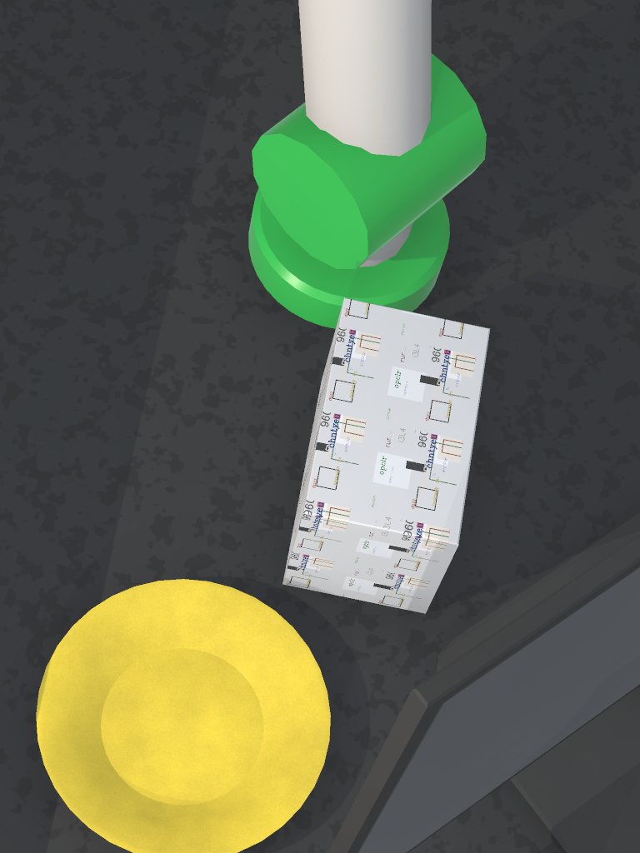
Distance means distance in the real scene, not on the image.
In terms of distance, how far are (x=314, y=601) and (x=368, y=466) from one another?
0.349 feet

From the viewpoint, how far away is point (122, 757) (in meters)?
1.027

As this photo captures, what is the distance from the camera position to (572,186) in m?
1.237

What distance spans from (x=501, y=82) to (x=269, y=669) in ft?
1.440

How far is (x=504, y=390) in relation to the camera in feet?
3.815

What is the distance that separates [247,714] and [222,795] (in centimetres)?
4.6

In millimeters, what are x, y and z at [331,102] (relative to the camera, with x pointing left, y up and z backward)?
(-6, 172, -1033)

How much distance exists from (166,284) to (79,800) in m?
0.324

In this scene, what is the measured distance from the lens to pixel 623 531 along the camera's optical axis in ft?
3.672

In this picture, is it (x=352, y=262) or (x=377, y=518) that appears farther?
(x=352, y=262)

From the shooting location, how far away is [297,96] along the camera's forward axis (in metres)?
1.241

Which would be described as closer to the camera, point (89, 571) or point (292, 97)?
point (89, 571)

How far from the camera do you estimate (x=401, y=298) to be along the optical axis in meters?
1.146

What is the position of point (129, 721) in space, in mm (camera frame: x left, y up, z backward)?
(101, -157, -1037)

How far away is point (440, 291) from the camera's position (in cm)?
118.8

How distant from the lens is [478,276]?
3.926 ft

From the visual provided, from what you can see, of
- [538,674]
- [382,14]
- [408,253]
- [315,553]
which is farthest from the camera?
[408,253]
